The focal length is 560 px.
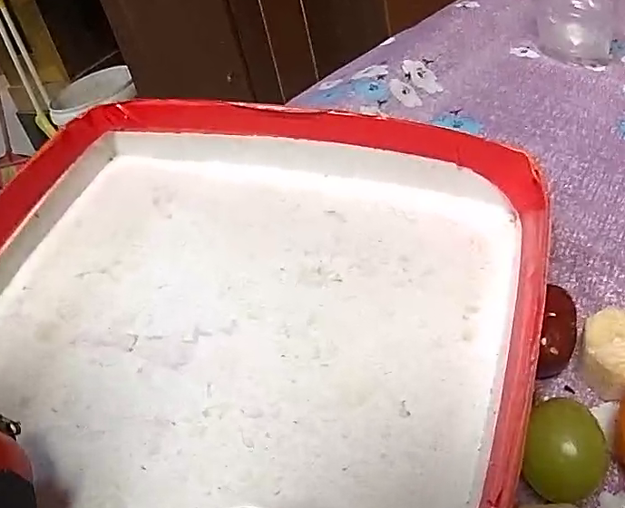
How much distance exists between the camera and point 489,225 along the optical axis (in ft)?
0.68

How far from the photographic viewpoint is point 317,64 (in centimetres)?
141.3

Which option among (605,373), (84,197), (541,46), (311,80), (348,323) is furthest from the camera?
(311,80)

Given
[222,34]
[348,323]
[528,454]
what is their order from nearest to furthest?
1. [528,454]
2. [348,323]
3. [222,34]

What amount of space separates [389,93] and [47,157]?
17.8 cm

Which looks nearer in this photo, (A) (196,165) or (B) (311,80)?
(A) (196,165)

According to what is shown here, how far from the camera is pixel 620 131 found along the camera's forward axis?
27.2 cm

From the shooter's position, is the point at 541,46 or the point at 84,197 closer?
the point at 84,197

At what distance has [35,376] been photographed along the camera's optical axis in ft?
0.57

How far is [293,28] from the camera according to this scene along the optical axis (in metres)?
1.33

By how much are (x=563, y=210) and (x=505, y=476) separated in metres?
0.14

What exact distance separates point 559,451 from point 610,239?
11.6 cm

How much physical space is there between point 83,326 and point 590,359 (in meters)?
0.17

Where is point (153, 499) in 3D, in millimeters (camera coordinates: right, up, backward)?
(-44, -67, -139)

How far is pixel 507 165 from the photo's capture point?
20.1cm

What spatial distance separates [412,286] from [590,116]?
0.18 m

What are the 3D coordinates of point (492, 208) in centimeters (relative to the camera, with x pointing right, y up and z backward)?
(6.9, 2.0, -20.9)

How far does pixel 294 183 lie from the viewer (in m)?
0.23

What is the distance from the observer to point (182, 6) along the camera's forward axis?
128.9 cm

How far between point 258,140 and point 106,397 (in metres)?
0.13

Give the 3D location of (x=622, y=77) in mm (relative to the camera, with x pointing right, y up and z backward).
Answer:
(208, 132, -326)

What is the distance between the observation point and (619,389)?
147mm

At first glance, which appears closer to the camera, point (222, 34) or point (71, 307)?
point (71, 307)
